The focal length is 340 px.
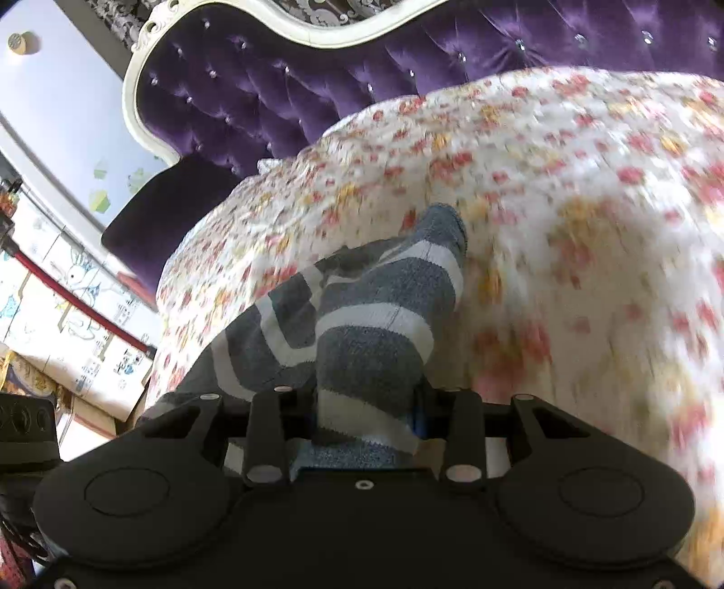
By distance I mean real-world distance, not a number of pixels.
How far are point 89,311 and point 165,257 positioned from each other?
0.401 metres

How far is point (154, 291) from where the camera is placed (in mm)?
680

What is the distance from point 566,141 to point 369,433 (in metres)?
0.290

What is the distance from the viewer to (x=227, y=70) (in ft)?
1.853

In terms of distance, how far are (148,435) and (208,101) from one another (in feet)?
2.592

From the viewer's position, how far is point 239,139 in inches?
26.90

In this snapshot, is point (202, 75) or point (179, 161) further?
point (179, 161)

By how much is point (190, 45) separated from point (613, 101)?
799mm

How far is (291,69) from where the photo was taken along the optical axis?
55.0cm

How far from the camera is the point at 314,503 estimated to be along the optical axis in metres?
0.049

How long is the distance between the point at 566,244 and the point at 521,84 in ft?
0.935

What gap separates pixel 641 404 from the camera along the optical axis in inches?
4.41

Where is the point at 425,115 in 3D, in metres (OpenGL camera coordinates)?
(0.080, 0.247, -0.410)

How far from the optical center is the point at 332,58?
511mm

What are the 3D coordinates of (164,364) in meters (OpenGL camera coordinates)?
(-0.300, -0.100, -0.431)

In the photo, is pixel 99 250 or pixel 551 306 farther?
pixel 99 250

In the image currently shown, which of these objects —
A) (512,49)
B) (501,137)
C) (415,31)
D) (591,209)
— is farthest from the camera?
(415,31)

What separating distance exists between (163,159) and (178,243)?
0.245 metres

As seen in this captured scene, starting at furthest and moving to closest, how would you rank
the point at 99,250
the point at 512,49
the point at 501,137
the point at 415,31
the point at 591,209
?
1. the point at 99,250
2. the point at 415,31
3. the point at 512,49
4. the point at 501,137
5. the point at 591,209

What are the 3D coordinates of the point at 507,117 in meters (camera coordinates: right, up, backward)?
(0.154, 0.196, -0.310)

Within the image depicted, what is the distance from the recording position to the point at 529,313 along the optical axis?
171 millimetres

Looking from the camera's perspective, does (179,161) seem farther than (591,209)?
Yes

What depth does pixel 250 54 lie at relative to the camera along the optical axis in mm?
539
